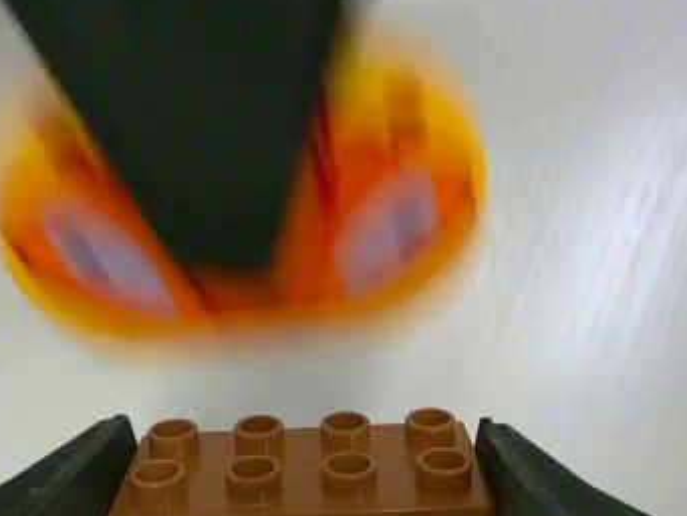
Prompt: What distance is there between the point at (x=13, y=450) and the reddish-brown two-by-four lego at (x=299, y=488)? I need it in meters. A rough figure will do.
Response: 0.15

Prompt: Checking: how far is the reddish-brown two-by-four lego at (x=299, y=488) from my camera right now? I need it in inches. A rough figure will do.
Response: 5

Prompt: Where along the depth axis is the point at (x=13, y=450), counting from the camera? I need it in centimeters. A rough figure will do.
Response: 24

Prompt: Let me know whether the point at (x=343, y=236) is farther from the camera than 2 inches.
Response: yes

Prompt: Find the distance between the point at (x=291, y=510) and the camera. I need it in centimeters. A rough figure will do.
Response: 12

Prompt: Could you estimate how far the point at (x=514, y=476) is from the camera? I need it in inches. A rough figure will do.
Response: 5

